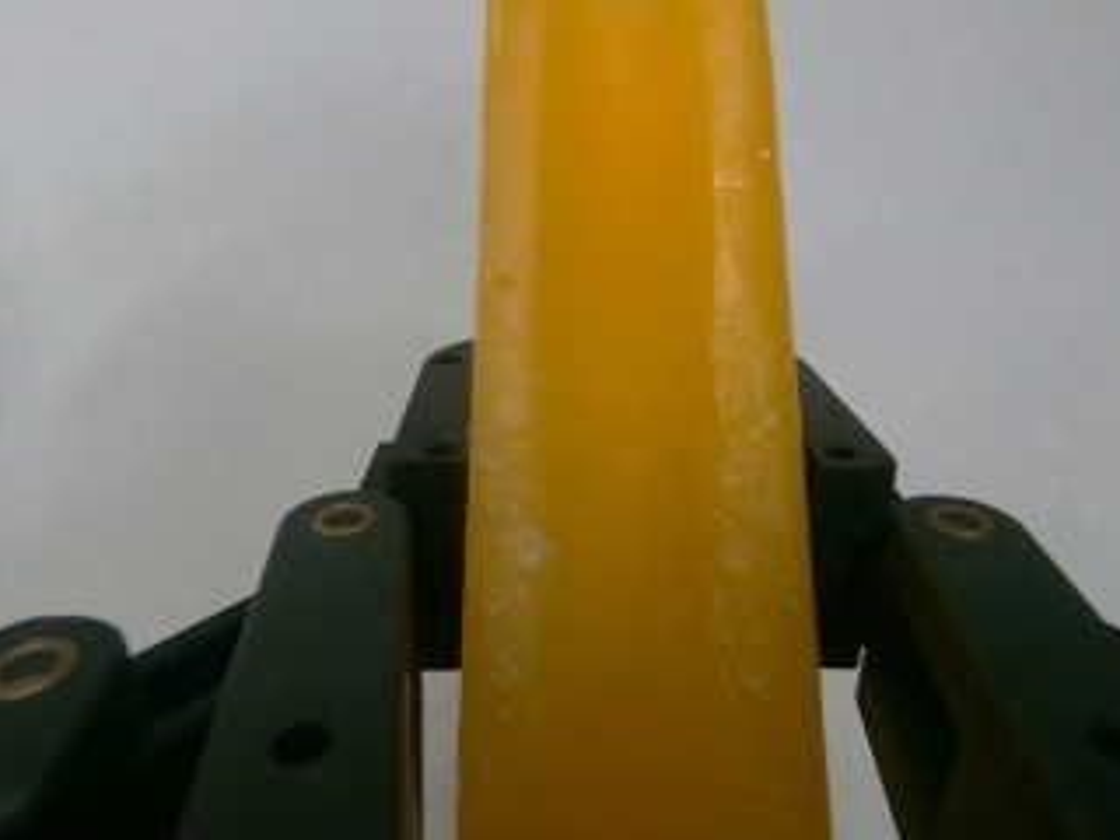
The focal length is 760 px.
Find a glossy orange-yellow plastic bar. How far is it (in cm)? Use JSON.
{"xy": [638, 649], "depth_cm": 6.9}
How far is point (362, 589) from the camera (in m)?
0.068
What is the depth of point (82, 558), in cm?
17.2
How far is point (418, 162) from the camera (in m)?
0.207
